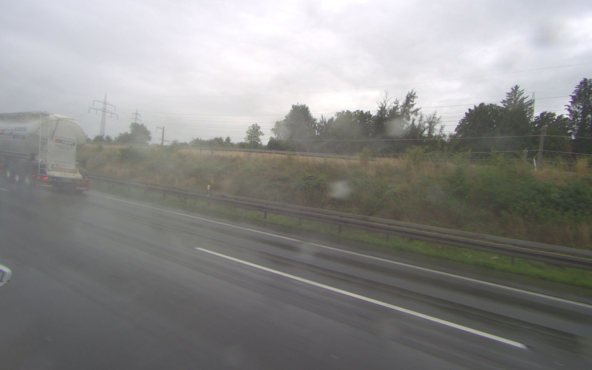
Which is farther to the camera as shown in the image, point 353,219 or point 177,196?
point 177,196

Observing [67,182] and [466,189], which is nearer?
[67,182]

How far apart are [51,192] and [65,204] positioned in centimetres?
83

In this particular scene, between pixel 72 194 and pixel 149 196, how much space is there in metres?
4.22

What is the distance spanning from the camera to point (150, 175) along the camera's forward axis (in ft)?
85.5

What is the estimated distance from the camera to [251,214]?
14.8 m

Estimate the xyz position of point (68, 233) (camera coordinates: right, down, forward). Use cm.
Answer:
(-1128, 191, 1498)

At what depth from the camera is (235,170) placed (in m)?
24.1

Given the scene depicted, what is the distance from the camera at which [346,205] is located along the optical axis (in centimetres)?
1662

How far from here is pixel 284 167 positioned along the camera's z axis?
22.8 meters

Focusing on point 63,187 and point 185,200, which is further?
point 185,200

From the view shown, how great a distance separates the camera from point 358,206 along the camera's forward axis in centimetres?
1637

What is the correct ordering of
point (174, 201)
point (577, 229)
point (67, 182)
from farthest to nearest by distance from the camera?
point (174, 201)
point (67, 182)
point (577, 229)

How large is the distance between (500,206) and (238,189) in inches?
601

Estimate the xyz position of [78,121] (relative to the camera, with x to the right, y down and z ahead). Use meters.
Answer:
(-11.08, -3.49, 15.41)

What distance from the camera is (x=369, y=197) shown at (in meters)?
16.2

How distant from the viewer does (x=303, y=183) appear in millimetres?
18247

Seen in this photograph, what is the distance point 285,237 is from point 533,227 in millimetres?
9804

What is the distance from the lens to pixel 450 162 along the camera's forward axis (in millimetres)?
18739

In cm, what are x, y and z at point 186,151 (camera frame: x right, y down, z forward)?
(-1143, -411, 3139)

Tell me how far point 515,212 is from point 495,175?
204cm

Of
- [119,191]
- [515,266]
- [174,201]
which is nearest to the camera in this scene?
[515,266]

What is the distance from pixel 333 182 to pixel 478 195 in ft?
26.1
